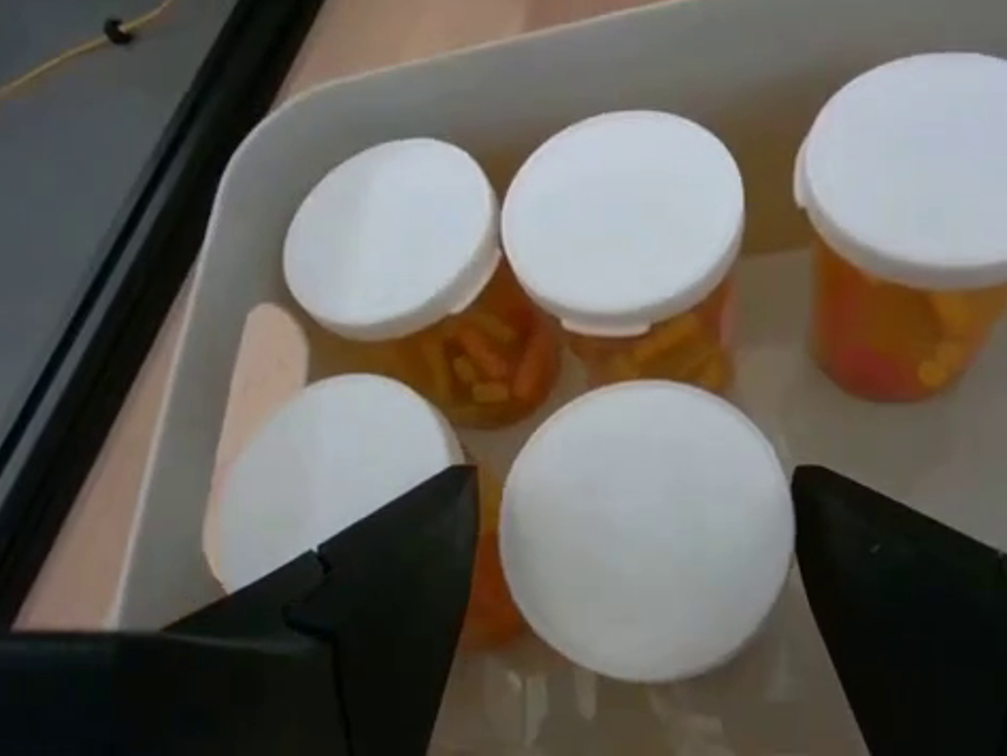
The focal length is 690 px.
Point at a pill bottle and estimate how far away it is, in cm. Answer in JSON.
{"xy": [624, 201], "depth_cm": 13.1}
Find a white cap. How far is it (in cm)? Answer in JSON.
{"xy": [946, 177], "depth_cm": 10.9}
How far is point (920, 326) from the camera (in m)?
0.131
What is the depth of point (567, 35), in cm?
13.3
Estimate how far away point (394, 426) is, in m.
0.121
